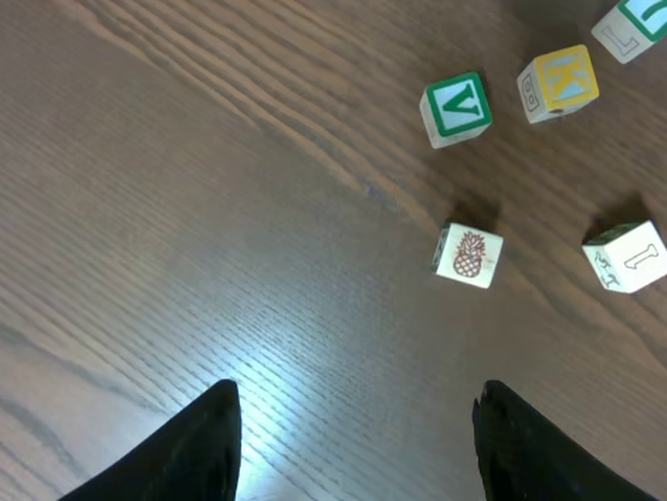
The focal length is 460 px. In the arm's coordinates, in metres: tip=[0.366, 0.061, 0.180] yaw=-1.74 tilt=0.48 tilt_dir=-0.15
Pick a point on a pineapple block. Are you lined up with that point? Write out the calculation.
Pineapple block: pixel (469, 251)
Spot straight below the gripper: (353, 308)
Error right in the picture ≈ 0.062 m
Error up in the picture ≈ 0.035 m
Picture right, in the arm's axes = (cos(yaw), sin(yaw)) = (cos(-1.74), sin(-1.74)) = (-0.168, -0.986)
Picture up, in the arm's axes = (-sin(yaw), cos(yaw)) = (0.986, -0.168)
Move = error right × picture right + error up × picture up = 0.062 × (-0.168, -0.986) + 0.035 × (0.986, -0.168) = (0.024, -0.067) m
New position = tip + move = (0.366, 0.061) + (0.024, -0.067) = (0.390, -0.006) m
Length of the move = √(0.024² + (-0.067)²) = 0.071 m
Lined up (within 0.02 m)? 0.071 ≥ 0.02, so no
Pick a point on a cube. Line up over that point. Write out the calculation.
Cube: pixel (557, 81)
Spot straight below the gripper: (353, 308)
Error right in the picture ≈ 0.109 m
Error up in the picture ≈ 0.128 m
Picture right, in the arm's axes = (cos(yaw), sin(yaw)) = (cos(-1.74), sin(-1.74)) = (-0.168, -0.986)
Picture up, in the arm's axes = (-sin(yaw), cos(yaw)) = (0.986, -0.168)
Move = error right × picture right + error up × picture up = 0.109 × (-0.168, -0.986) + 0.128 × (0.986, -0.168) = (0.108, -0.129) m
New position = tip + move = (0.366, 0.061) + (0.108, -0.129) = (0.474, -0.068) m
Length of the move = √(0.108² + (-0.129)²) = 0.168 m
Already lined up (within 0.02 m)? 0.168 ≥ 0.02, so no
